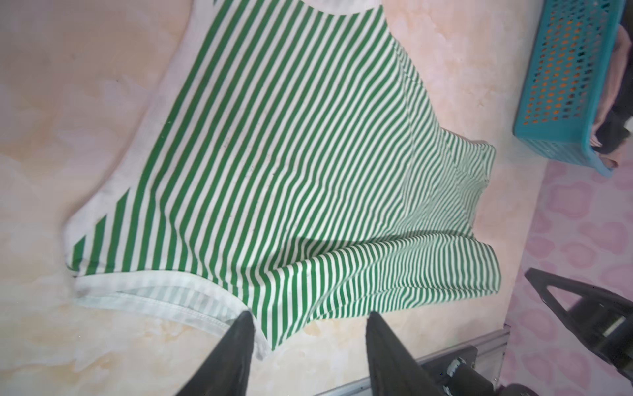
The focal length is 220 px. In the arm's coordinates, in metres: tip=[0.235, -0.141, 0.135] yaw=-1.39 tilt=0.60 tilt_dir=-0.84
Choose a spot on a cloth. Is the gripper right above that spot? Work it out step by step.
Cloth: at (286, 200)
Spot straight below the gripper: (237, 236)
Gap right in the picture ≈ 0.049 m
Gap up in the picture ≈ 0.027 m
Picture right, in the arm's axes = (cos(yaw), sin(yaw)) = (cos(-1.39), sin(-1.39)) = (0.180, -0.984)
Picture up, in the arm's axes = (-sin(yaw), cos(yaw)) = (0.984, 0.180)
Move = gap right × picture right + gap up × picture up = 0.049 × (0.180, -0.984) + 0.027 × (0.984, 0.180) = (0.035, -0.043) m
Goal = tip + move = (0.235, -0.141) + (0.035, -0.043) = (0.270, -0.184) m
Length of the move = √(0.035² + (-0.043)²) = 0.055 m
Lined up (within 0.02 m)? 0.055 ≥ 0.02, so no
